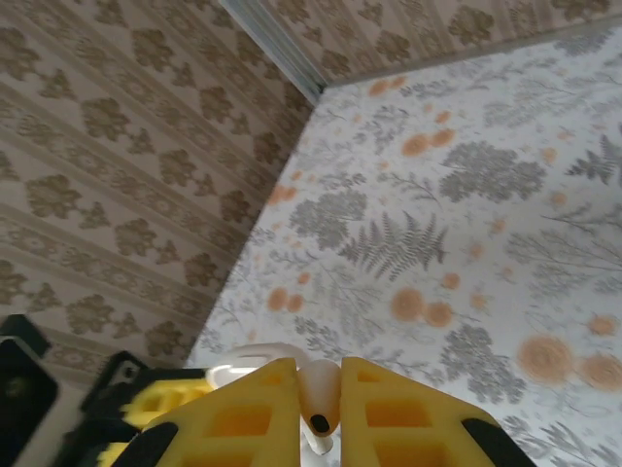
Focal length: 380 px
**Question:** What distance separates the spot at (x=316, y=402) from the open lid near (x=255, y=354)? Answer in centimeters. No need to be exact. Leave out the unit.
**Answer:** 6

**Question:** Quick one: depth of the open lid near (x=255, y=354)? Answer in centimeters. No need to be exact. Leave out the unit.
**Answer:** 15

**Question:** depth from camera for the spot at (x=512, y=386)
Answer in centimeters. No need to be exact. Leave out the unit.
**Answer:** 33

